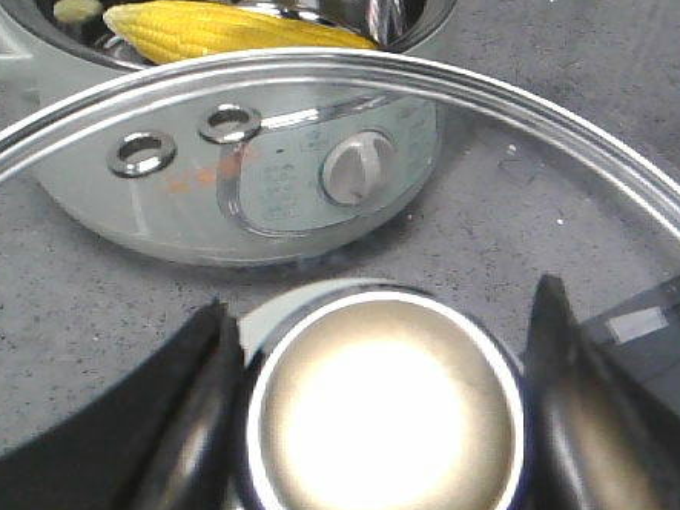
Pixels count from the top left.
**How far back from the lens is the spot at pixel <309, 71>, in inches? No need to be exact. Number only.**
8

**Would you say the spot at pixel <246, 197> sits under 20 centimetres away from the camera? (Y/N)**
N

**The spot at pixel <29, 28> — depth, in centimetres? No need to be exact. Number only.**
34

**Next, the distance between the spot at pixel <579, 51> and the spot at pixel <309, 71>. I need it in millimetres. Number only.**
463

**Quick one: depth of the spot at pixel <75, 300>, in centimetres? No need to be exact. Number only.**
41

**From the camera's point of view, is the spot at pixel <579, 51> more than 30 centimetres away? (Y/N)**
Y

